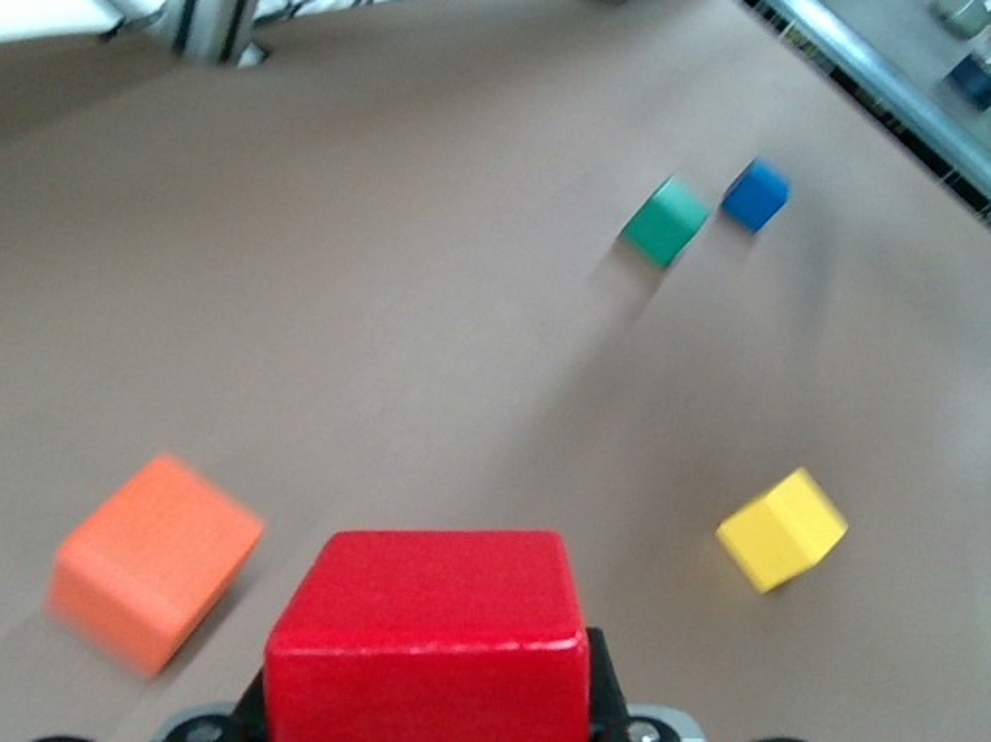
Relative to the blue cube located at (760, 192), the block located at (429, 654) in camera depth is closer.
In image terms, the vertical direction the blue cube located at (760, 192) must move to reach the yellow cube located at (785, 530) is down.
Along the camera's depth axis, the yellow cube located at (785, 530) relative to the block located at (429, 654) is farther.
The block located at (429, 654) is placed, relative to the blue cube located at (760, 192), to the left in this shot.
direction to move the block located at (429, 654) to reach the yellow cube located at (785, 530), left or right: right
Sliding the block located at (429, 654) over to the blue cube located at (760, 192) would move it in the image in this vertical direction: up.
